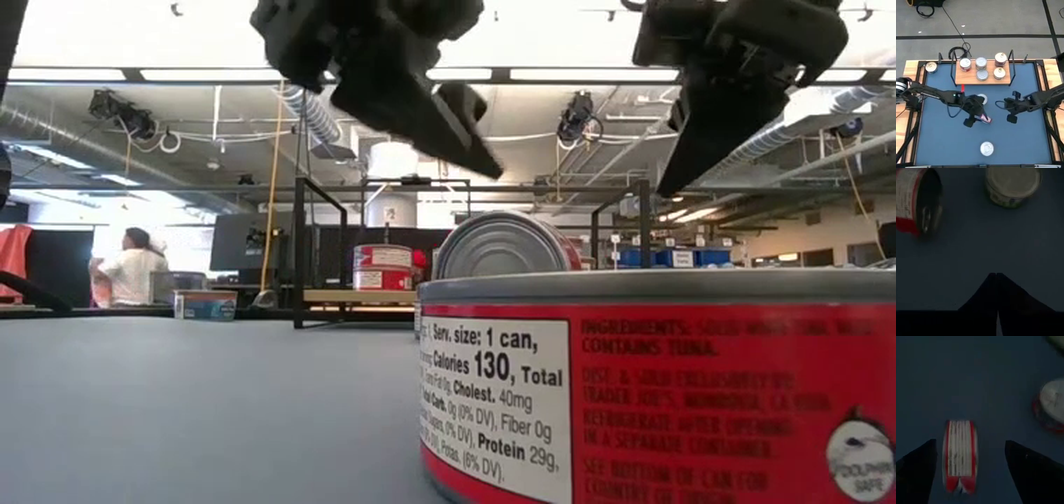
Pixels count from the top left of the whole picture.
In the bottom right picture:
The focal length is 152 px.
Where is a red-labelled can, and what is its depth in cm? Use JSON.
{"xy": [960, 454], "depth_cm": 14.2}
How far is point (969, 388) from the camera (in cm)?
26.8
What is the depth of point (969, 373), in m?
0.28
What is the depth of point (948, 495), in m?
0.20
